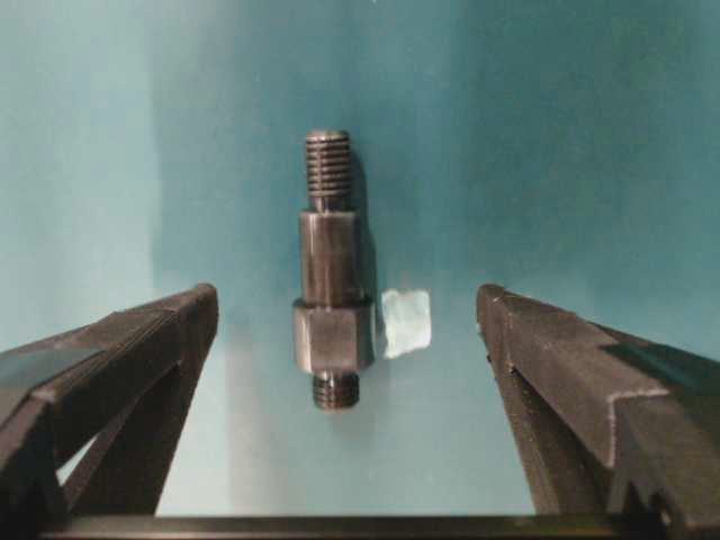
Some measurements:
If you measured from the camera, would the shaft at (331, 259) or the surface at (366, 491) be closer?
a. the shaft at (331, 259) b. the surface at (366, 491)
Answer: a.
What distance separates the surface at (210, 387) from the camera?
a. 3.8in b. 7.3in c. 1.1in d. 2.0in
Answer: b.
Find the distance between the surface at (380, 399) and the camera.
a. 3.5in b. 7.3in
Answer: b.
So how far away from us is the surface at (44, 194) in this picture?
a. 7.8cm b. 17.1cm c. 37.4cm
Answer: b.
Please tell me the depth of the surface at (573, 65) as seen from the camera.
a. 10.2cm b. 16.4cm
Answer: b.
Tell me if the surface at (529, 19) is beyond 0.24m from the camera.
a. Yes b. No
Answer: b.
